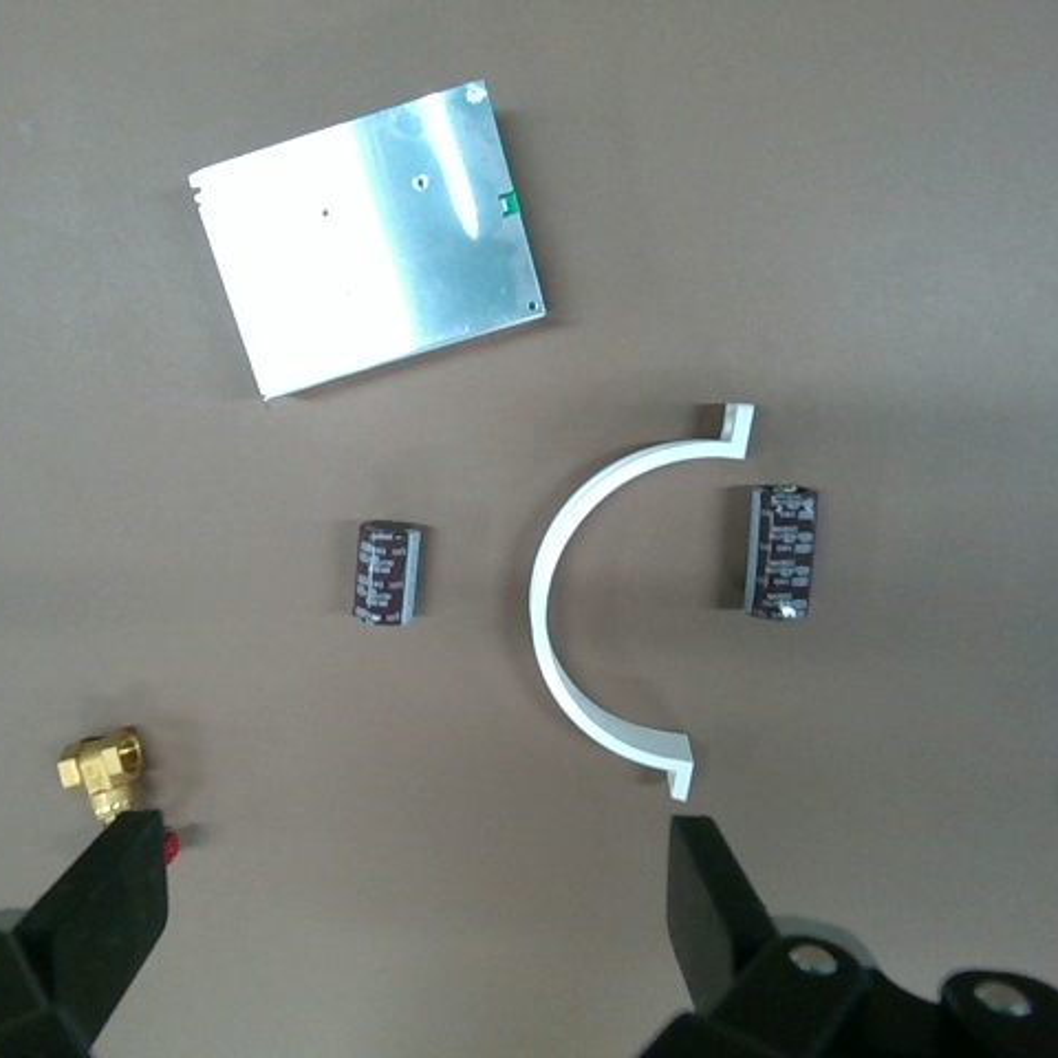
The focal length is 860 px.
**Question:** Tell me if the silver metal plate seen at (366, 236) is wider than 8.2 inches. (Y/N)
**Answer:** N

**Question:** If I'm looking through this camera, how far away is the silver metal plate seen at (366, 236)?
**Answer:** The distance from the camera to the silver metal plate seen at (366, 236) is 14 inches.

